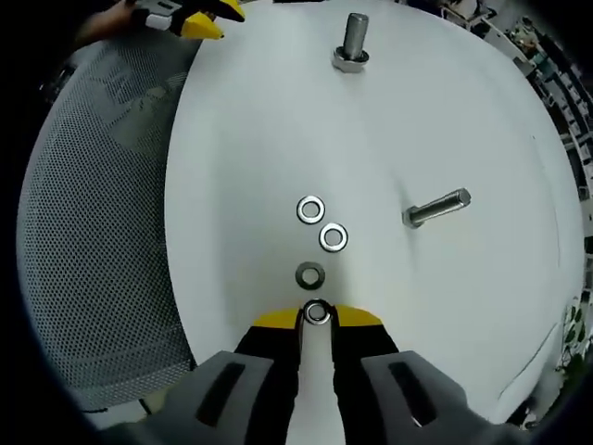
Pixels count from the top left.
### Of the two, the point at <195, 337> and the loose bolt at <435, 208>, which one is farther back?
point at <195, 337>

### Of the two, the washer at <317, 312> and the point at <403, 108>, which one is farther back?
point at <403, 108>

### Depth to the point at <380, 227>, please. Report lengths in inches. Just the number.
5.2

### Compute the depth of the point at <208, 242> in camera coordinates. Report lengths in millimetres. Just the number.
132

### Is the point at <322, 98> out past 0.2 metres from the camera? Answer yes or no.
No

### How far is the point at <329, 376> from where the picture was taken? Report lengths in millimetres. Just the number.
113

